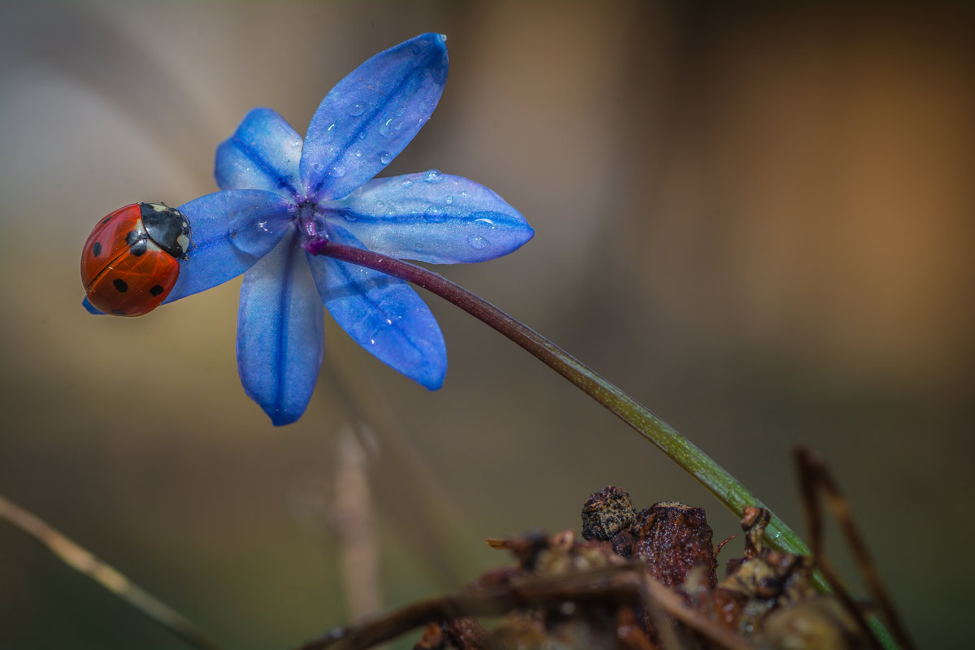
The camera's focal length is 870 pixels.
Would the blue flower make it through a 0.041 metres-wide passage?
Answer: Yes.
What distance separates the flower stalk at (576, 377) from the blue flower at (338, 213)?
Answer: 0.018 metres.
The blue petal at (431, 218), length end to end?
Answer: 0.012 metres.
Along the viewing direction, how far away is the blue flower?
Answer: 0.051 metres.
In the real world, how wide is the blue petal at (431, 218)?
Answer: 0.005 metres.
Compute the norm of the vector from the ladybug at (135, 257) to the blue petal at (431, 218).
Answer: 0.018 metres.
